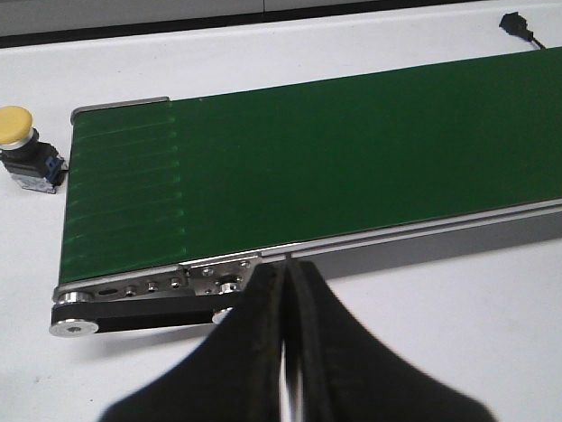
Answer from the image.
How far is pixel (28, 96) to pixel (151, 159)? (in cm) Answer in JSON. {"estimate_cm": 22.6}
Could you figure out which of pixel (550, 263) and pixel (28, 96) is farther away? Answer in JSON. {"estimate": "pixel (28, 96)"}
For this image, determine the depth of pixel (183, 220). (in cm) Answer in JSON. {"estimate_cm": 30.7}
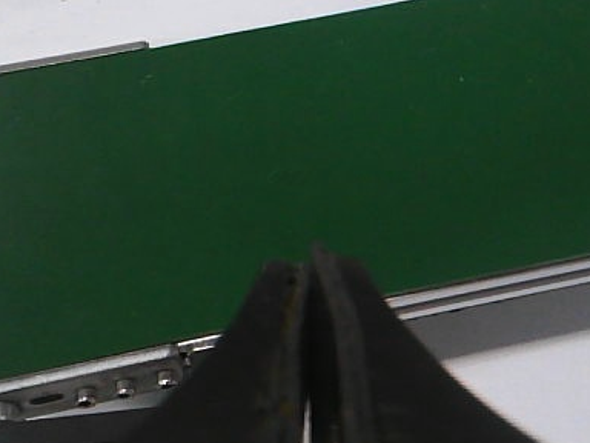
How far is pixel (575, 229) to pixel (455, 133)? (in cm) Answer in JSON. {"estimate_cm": 6.3}
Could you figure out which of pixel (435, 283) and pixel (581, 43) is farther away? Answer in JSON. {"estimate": "pixel (581, 43)"}
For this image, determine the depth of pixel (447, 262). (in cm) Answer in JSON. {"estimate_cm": 28.6}
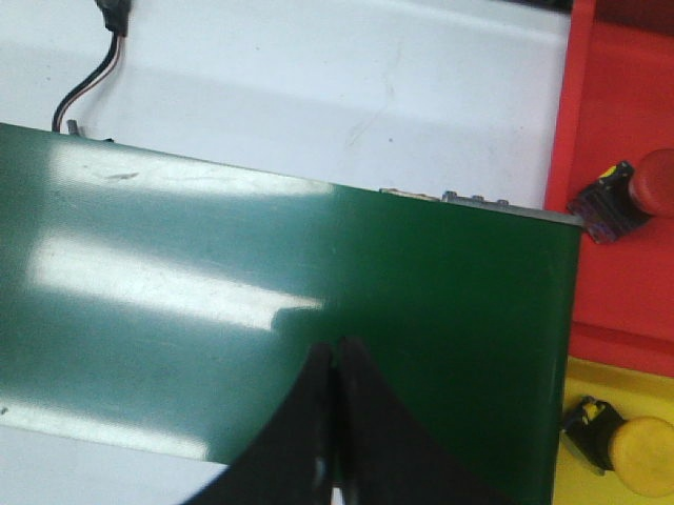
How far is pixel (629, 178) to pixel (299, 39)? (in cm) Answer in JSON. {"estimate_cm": 22.4}
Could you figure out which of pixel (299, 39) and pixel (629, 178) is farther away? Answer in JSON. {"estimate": "pixel (299, 39)"}
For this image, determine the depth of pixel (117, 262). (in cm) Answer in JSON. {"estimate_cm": 26.1}
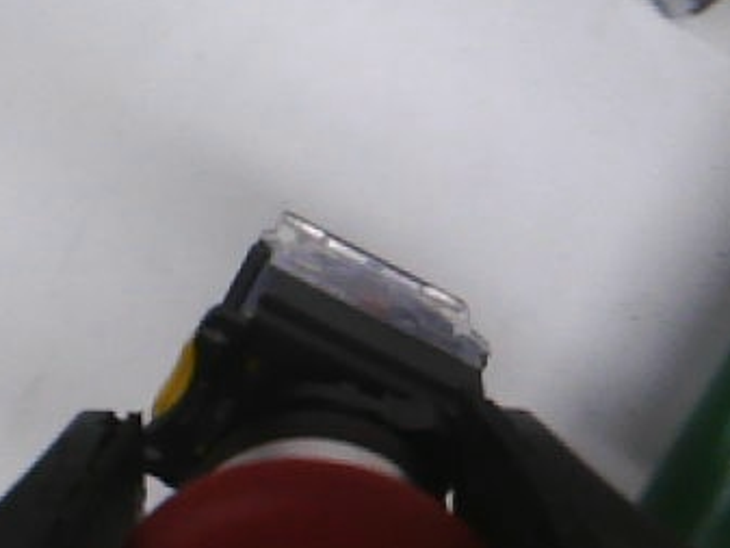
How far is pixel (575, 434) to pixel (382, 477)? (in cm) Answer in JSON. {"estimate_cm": 20.7}
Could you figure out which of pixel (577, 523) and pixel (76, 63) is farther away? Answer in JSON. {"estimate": "pixel (76, 63)"}
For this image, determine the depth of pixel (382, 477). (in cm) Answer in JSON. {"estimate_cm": 10.1}
